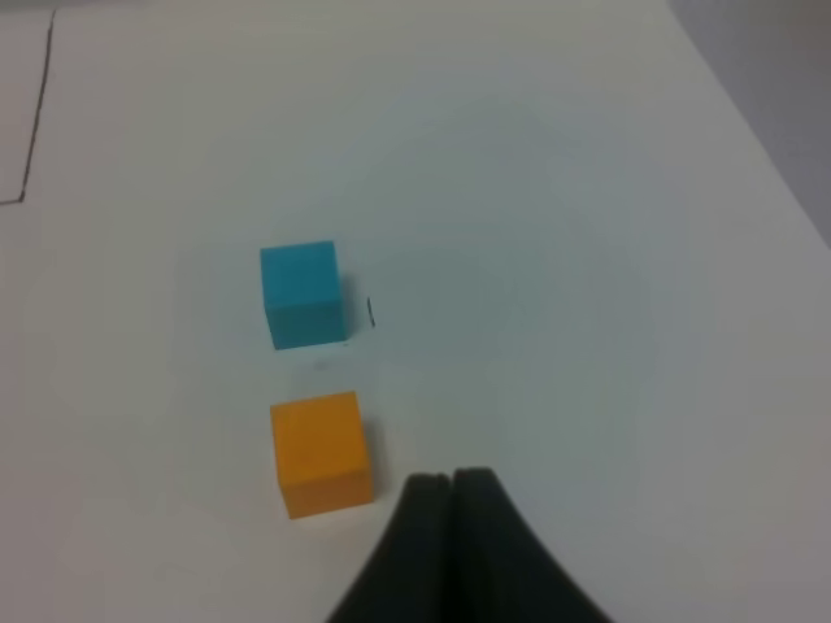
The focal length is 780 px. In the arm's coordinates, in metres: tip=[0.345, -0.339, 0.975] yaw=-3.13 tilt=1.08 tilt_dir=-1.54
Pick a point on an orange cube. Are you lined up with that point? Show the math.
Orange cube: at (325, 474)
Where the gripper would land if lowered vertically: below the picture
Offset right in the picture ≈ -0.053 m
Offset up in the picture ≈ 0.112 m
Picture right, in the arm's axes = (cos(yaw), sin(yaw)) = (cos(-3.13), sin(-3.13)) = (-1.000, -0.012)
Picture up, in the arm's axes = (-sin(yaw), cos(yaw)) = (0.012, -1.000)
Move = offset right × picture right + offset up × picture up = -0.053 × (-1.000, -0.012) + 0.112 × (0.012, -1.000) = (0.054, -0.111) m
Target = tip + move = (0.345, -0.339) + (0.054, -0.111) = (0.399, -0.450) m
Length of the move = √(0.054² + (-0.111)²) = 0.123 m
Lined up (within 0.02 m)? 0.123 ≥ 0.02, so no
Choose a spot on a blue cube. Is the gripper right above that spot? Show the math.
Blue cube: at (301, 282)
Where the gripper would land if lowered vertically: below the picture
Offset right in the picture ≈ -0.070 m
Offset up in the picture ≈ 0.220 m
Picture right, in the arm's axes = (cos(yaw), sin(yaw)) = (cos(-3.13), sin(-3.13)) = (-1.000, -0.012)
Picture up, in the arm's axes = (-sin(yaw), cos(yaw)) = (0.012, -1.000)
Move = offset right × picture right + offset up × picture up = -0.070 × (-1.000, -0.012) + 0.220 × (0.012, -1.000) = (0.073, -0.219) m
Target = tip + move = (0.345, -0.339) + (0.073, -0.219) = (0.418, -0.558) m
Length of the move = √(0.073² + (-0.219)²) = 0.231 m
Lined up (within 0.02 m)? 0.231 ≥ 0.02, so no
